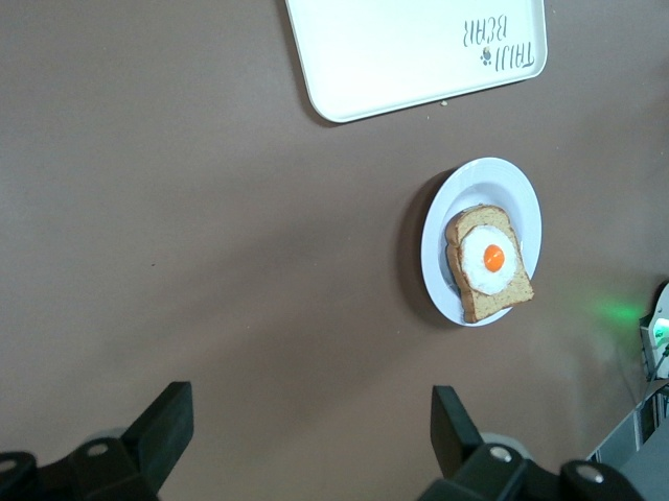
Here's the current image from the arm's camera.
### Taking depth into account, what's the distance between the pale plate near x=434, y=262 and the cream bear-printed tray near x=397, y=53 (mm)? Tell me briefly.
Close to 245mm.

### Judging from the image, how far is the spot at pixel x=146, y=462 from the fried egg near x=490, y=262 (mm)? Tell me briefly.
Around 469mm.

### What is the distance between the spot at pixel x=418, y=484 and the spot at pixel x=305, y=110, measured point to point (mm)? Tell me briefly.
Close to 522mm.

